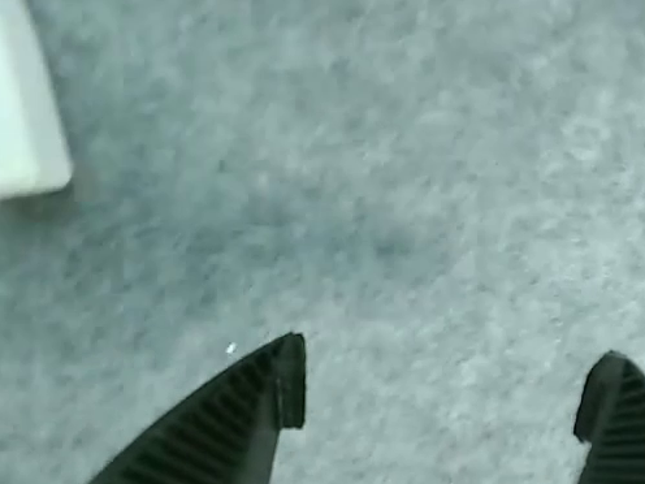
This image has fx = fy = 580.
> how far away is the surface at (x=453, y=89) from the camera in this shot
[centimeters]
Approximately 14.6 centimeters
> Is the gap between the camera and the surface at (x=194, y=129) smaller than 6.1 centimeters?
No
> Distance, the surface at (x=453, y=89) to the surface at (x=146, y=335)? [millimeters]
Approximately 105 millimeters
